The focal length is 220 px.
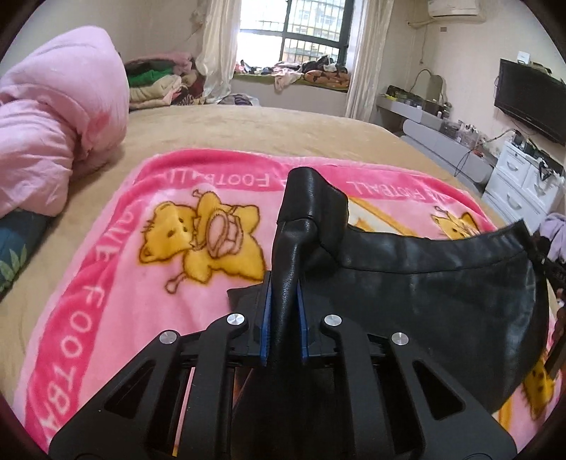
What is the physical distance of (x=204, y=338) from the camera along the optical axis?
6.4 cm

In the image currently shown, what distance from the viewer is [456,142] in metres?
1.394

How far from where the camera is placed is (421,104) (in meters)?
1.867

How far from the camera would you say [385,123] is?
2408mm

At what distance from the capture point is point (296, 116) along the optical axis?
3.771ft

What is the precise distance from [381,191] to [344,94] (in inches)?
94.75

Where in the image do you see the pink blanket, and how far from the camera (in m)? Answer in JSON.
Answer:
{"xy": [117, 282], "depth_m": 0.217}

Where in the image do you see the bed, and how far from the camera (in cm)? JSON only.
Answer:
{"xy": [247, 131], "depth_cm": 81.2}

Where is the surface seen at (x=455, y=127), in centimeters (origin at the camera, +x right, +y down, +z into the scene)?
(166.5, -94.2, 144.4)

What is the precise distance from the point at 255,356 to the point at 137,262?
0.267 metres

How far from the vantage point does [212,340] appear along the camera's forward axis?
64 millimetres

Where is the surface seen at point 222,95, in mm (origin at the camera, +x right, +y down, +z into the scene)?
(-659, -1427, 2011)

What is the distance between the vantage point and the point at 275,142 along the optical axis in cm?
71.4

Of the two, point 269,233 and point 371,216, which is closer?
point 269,233

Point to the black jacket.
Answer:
(424, 293)

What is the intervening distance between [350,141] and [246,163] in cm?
56.4

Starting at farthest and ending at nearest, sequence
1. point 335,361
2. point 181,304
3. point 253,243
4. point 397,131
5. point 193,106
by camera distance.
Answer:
point 397,131
point 193,106
point 253,243
point 181,304
point 335,361

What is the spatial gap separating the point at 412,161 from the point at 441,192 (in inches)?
13.06

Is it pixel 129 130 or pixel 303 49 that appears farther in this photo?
pixel 303 49

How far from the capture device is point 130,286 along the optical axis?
21.8 centimetres
